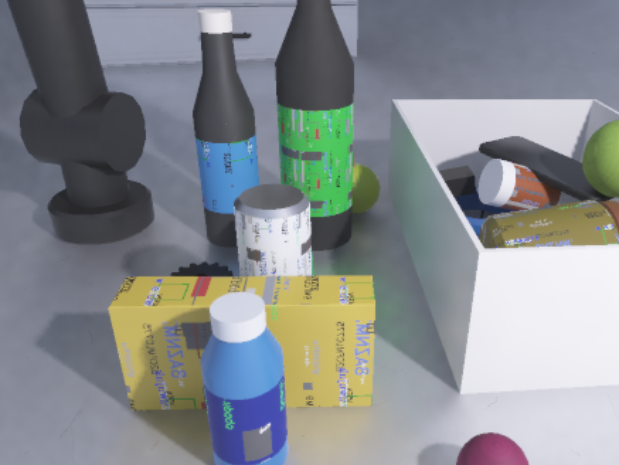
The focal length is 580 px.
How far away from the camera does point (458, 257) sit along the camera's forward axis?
16.20 inches

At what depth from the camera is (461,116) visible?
704mm

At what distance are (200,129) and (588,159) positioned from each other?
0.373 m

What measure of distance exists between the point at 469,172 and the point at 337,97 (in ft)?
0.642

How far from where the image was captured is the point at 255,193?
41.4 centimetres

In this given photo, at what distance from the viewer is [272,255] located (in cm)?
40.1

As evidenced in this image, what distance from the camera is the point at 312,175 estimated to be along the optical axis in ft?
1.880

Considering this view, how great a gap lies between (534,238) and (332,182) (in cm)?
21.0

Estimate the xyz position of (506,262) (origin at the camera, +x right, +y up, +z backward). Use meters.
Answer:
(0.128, -0.020, -0.364)

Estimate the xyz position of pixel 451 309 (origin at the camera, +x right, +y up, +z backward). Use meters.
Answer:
(0.109, -0.060, -0.436)

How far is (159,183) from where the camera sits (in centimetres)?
78.3

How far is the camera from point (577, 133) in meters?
0.716

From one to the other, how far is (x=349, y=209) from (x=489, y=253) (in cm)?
26.6

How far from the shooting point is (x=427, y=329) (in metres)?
0.485

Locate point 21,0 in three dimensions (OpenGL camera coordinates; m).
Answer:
(-0.247, 0.200, -0.528)

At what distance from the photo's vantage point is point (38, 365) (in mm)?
463
